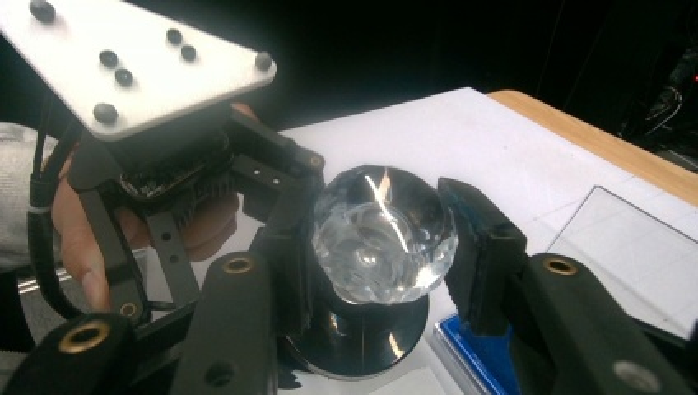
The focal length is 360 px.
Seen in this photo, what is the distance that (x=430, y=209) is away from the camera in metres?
0.091

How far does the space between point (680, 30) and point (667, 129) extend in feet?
1.441

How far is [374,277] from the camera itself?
0.273 feet

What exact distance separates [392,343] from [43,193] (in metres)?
0.193

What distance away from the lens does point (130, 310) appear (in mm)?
130

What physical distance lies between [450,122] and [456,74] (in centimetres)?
78.5

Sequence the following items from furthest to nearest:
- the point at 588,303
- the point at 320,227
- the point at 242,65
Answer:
the point at 242,65 > the point at 320,227 > the point at 588,303

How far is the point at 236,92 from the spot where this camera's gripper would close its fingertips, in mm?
64

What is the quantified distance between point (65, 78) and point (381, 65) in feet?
2.907

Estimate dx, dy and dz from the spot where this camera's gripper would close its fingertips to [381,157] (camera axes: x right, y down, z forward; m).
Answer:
(0.031, -0.058, 0.316)

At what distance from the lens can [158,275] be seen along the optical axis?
0.299 metres

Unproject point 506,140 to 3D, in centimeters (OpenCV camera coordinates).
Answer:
(20.1, -7.4, 45.2)

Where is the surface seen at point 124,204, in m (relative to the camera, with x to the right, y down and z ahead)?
(-0.101, 0.003, 0.161)

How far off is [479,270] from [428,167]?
1.120 feet

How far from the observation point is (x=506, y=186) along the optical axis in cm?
38.0

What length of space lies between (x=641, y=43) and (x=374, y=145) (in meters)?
1.310

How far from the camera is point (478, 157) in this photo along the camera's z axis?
0.425m

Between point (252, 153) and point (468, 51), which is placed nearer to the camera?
point (252, 153)

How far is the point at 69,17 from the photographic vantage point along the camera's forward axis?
10.2 cm

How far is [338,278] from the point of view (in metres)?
0.084

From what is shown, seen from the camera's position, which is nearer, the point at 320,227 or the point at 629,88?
the point at 320,227

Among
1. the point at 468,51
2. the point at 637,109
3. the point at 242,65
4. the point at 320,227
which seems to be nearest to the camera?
the point at 320,227

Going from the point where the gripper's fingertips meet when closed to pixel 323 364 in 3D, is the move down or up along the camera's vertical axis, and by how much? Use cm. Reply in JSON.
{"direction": "down", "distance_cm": 3.8}

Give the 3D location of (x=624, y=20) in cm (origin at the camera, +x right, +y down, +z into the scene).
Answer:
(93.5, -60.1, 119.6)

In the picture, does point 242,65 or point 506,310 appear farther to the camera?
point 242,65

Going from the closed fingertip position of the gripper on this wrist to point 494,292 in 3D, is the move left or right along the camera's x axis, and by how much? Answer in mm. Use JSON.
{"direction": "right", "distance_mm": 24}

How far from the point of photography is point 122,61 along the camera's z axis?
0.346ft
